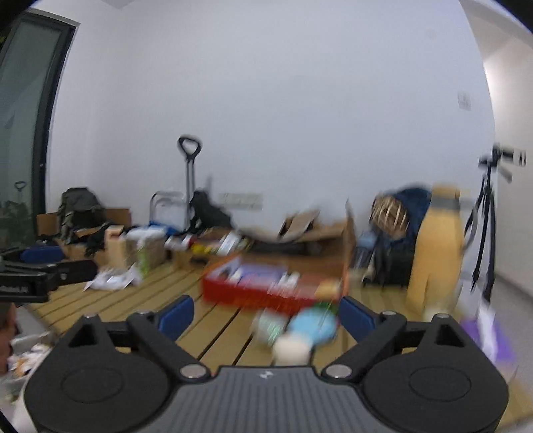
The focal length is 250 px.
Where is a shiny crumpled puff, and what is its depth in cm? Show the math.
Location: (269, 327)
Edge pixels: (252, 320), (282, 333)
Apparent span = √((282 - 252)² + (333 - 320)²) = 33 px
Real span ≈ 5.7 cm
Depth = focal length · real span / apparent span = 250 · 5.7 / 33 = 43.2 cm
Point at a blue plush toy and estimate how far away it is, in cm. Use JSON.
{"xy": [313, 326], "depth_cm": 41.9}
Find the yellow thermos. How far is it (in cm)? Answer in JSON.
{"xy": [436, 256], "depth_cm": 48.3}
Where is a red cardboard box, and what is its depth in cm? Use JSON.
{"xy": [263, 296], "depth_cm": 51.0}
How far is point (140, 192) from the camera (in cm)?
151.6
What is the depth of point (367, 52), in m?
0.994
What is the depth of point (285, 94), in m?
1.168
